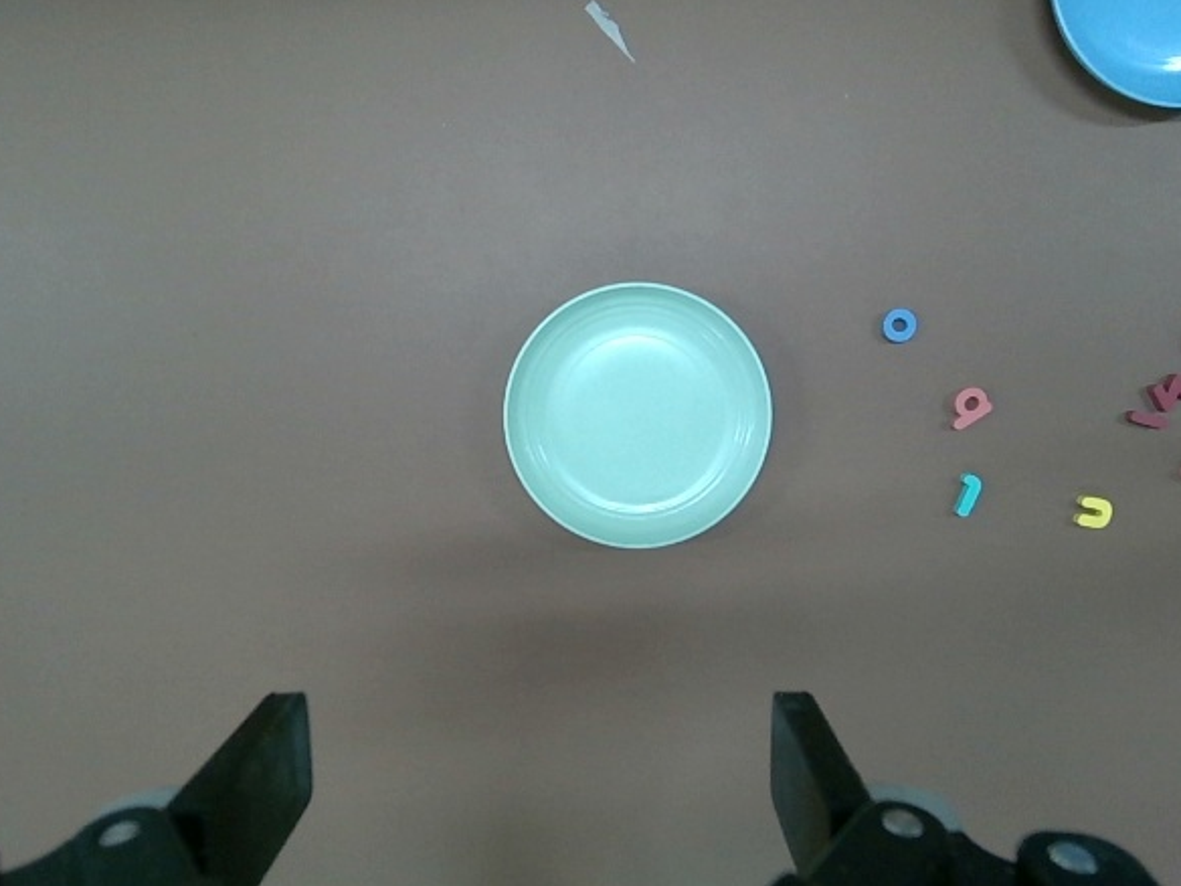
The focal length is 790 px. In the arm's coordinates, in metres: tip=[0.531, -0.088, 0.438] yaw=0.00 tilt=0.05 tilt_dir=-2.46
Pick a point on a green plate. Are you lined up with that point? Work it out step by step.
Green plate: at (638, 393)
Spot straight below the gripper: (601, 427)
Offset right in the image ≈ 0.028 m
Offset up in the image ≈ 0.025 m
Image right, in the arm's axes = (cos(yaw), sin(yaw)) = (cos(0.00), sin(0.00)) = (1.000, 0.000)
Image up, in the arm's axes = (-sin(yaw), cos(yaw)) = (0.000, 1.000)
Move = offset right × image right + offset up × image up = 0.028 × (1.000, 0.000) + 0.025 × (0.000, 1.000) = (0.028, 0.025) m
New position = tip + move = (0.531, -0.088) + (0.028, 0.025) = (0.559, -0.063) m
Distance to move = √(0.028² + 0.025²) = 0.038 m
Lined up (within 0.02 m)? 0.038 ≥ 0.02, so no
